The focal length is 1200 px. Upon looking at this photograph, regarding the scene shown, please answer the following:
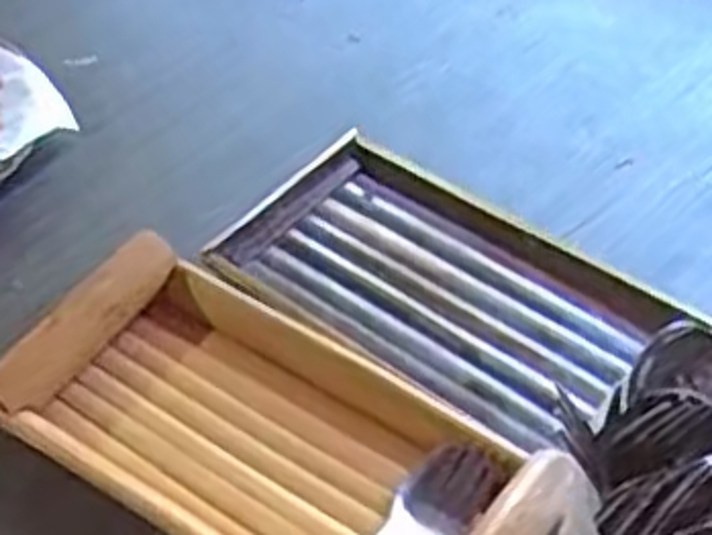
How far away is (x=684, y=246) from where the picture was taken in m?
0.675

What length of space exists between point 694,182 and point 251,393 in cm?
28.3

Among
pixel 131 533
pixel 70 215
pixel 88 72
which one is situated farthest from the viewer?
pixel 88 72

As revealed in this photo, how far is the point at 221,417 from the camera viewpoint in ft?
1.896

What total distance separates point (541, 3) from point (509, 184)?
0.169 meters

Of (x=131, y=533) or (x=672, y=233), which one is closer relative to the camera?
(x=131, y=533)

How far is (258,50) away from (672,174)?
265mm

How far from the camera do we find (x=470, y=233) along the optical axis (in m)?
0.674

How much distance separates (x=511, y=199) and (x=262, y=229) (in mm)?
146

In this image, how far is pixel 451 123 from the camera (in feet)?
2.422

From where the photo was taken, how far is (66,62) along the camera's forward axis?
2.516 feet

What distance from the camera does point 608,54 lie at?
775 millimetres

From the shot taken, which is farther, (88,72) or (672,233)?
(88,72)

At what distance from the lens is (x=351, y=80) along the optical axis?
762 millimetres

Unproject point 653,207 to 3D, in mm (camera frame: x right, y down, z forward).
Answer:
(159, -32, 695)

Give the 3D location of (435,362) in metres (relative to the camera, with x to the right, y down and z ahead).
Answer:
(0.038, 0.047, 0.603)

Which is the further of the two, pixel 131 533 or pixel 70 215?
pixel 70 215

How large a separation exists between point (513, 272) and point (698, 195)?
0.385 ft

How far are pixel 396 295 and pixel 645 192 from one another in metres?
0.158

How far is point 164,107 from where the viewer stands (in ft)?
2.439

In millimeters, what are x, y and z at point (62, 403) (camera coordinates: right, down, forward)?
(-144, 67, 576)

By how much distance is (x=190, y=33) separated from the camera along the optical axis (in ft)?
2.641

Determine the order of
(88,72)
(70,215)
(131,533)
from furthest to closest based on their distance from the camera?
(88,72) → (70,215) → (131,533)
